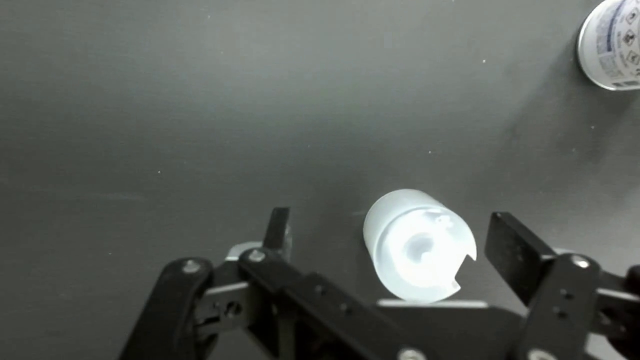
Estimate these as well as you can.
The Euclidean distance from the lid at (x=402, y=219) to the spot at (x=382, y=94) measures 0.086 meters.
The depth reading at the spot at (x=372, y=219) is 0.244 meters.
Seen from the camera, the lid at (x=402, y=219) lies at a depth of 0.212 meters.
